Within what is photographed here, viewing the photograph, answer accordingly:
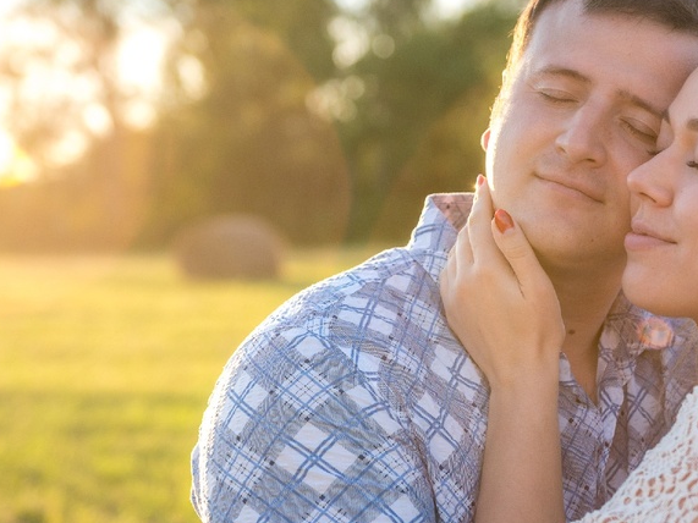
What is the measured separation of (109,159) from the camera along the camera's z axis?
47911 mm

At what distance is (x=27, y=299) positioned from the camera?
69.8 feet

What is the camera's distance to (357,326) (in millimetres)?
2341

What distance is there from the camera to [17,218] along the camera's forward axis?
48593mm

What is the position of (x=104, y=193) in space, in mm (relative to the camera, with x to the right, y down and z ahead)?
(-10705, -2977, 47556)

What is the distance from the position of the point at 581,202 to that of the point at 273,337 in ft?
3.16

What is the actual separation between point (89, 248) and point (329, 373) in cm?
4620

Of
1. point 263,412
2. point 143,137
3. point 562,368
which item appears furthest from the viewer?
point 143,137

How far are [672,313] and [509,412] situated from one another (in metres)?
0.46

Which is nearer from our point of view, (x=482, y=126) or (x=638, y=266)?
(x=638, y=266)

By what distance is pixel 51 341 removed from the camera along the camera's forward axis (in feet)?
48.9

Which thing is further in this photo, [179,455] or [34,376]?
[34,376]

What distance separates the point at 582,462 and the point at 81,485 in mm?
5487

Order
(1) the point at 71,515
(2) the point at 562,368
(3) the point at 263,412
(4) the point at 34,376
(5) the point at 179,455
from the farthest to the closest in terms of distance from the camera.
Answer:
(4) the point at 34,376 → (5) the point at 179,455 → (1) the point at 71,515 → (2) the point at 562,368 → (3) the point at 263,412

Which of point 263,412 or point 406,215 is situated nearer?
point 263,412

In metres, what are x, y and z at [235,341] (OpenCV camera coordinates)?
(-1.50, 1.06, 14.18)

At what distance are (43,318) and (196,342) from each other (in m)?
4.87

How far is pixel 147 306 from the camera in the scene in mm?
19388

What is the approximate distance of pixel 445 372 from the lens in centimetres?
244

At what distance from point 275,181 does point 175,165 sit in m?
4.57

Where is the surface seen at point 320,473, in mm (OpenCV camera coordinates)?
(-54, 417, 2082)

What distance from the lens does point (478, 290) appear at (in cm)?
252

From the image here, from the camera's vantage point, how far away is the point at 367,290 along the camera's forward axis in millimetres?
2456
